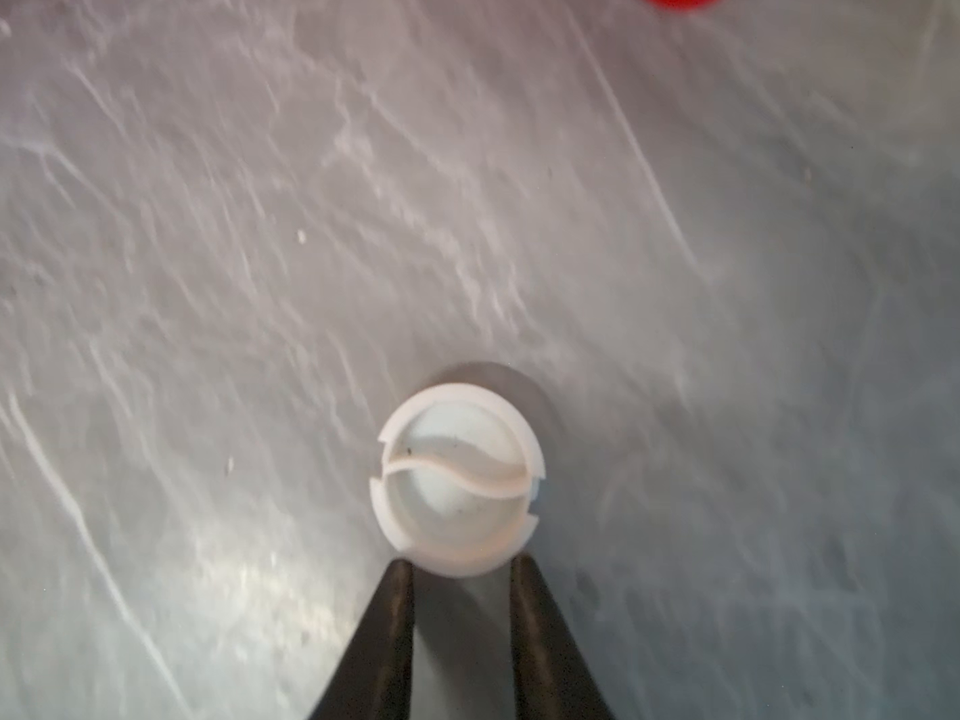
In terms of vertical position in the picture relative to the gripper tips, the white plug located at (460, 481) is further up.
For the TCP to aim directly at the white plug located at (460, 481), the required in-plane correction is 0.1 centimeters to the left and 1.8 centimeters up.
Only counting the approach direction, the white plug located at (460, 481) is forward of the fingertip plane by 0.9 centimeters.
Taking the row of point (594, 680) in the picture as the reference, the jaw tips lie above it.
